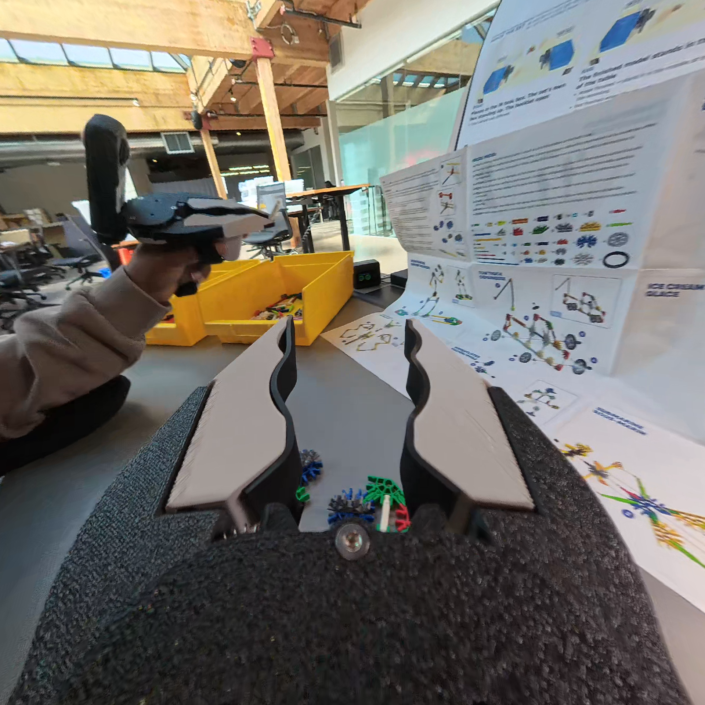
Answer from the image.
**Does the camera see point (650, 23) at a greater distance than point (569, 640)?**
yes

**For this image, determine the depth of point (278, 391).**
In this image, the depth of point (278, 391) is roughly 9.1 centimeters.

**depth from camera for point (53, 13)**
From the viewpoint of this photo, point (53, 13) is 323.1 centimeters away.

